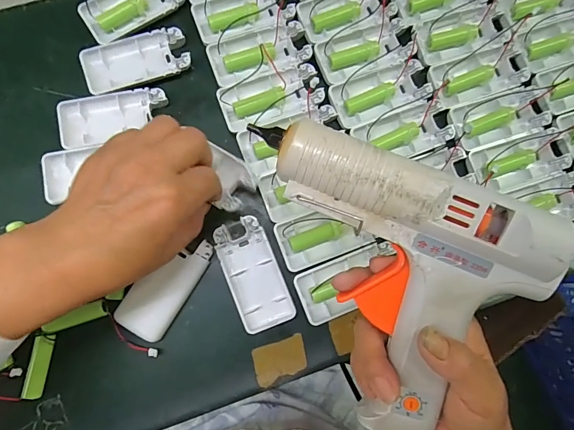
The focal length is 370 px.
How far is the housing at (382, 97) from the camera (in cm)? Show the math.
Endpoints: (331, 102), (423, 67)
Real size: about 9.3 cm
Size in pixels = sqrt((423 - 331)^2 + (102 - 67)^2) = 98 px
Distance from the camera = focal length * real size / size in pixels = 370 * 9.3 / 98 = 35.1 cm
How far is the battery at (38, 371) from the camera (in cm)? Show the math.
Endpoints: (46, 335), (30, 399)
Real size: about 5.4 cm
Size in pixels = sqrt((46 - 30)^2 + (399 - 335)^2) = 66 px
Distance from the camera = focal length * real size / size in pixels = 370 * 5.4 / 66 = 30.3 cm
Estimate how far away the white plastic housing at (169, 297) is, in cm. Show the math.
Endpoints: (205, 240), (141, 339)
Real size: about 10.1 cm
Size in pixels = sqrt((205 - 141)^2 + (339 - 240)^2) = 118 px
Distance from the camera = focal length * real size / size in pixels = 370 * 10.1 / 118 = 31.7 cm
